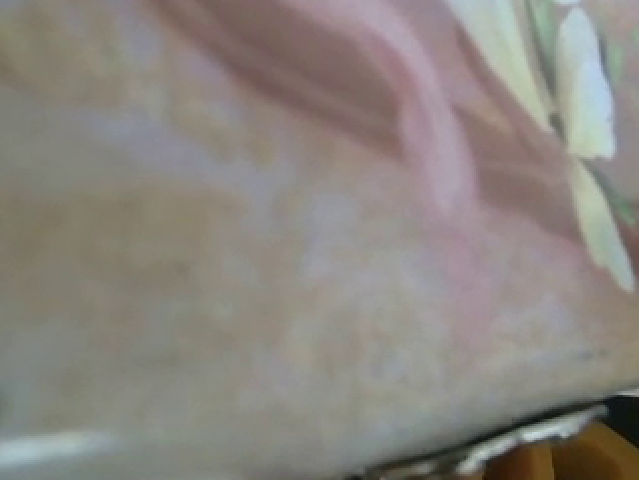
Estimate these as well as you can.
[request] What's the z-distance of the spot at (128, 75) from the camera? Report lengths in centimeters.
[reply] about 4.2 centimeters
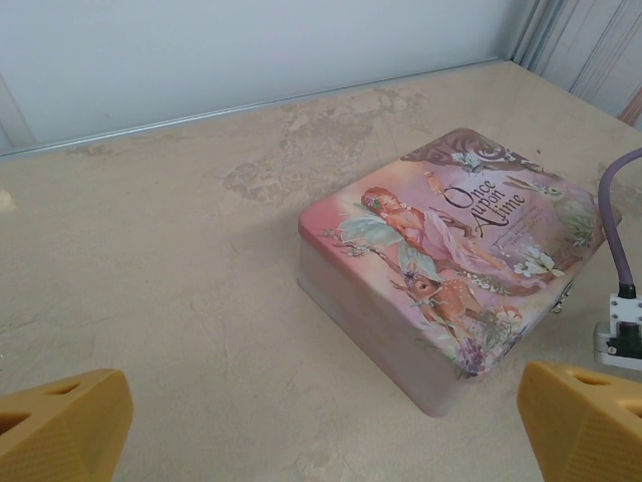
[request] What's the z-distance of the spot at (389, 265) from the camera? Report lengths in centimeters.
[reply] about 28.8 centimeters
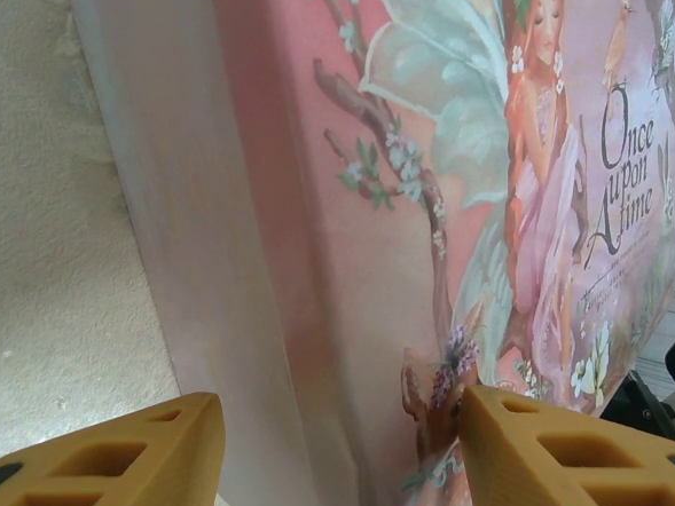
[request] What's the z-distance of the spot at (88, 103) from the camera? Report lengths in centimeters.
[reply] about 11.5 centimeters
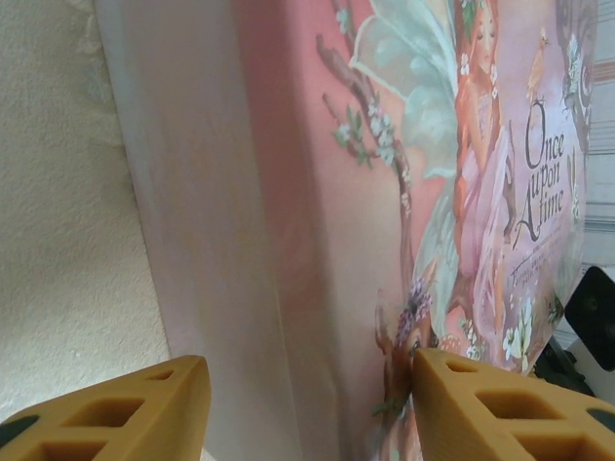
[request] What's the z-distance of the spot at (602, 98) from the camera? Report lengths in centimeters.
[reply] about 56.4 centimeters
